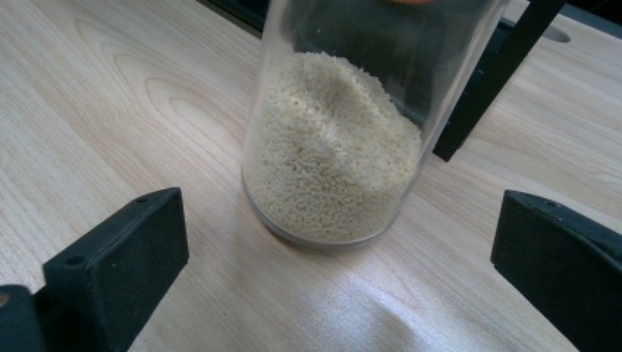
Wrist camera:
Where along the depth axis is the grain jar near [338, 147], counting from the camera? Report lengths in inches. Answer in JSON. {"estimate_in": 4.0}
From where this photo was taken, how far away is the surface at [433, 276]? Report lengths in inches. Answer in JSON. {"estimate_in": 5.4}
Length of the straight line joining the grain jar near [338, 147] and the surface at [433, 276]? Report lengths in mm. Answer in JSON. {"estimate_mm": 78}
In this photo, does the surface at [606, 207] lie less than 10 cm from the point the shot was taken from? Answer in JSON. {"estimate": false}
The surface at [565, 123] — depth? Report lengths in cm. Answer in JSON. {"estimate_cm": 24.2}
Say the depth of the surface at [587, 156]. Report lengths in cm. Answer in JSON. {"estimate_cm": 22.0}
